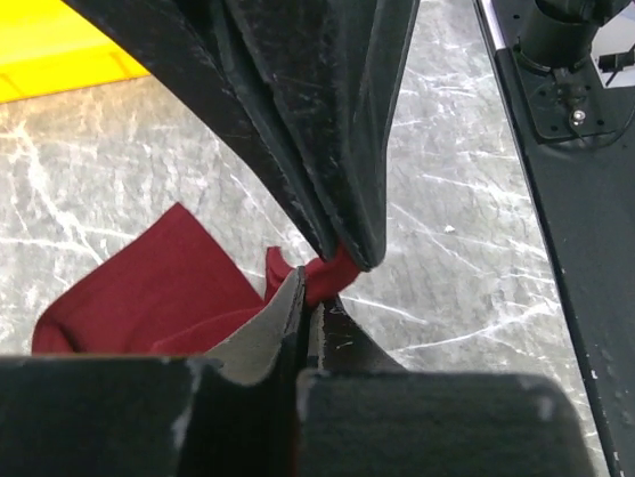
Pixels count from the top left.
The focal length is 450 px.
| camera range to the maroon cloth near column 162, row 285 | 39.3 cm |
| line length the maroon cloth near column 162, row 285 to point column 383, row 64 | 33.8 cm |
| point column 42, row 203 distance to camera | 44.9 cm |
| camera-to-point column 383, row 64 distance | 10.2 cm |
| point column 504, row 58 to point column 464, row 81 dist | 4.6 cm |
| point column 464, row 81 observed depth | 43.3 cm |
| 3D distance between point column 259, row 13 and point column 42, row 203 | 46.9 cm |
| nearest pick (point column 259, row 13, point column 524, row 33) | point column 259, row 13 |
